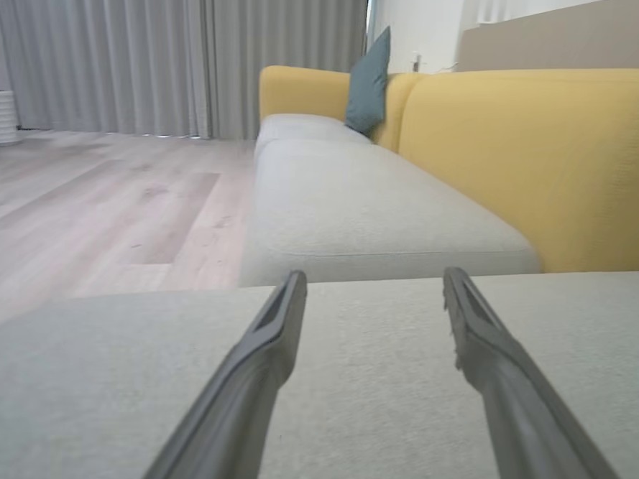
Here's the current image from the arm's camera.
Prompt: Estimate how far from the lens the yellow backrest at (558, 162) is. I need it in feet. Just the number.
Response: 2.1

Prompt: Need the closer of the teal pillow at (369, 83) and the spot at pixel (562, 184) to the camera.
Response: spot at pixel (562, 184)

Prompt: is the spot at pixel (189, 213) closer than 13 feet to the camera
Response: Yes

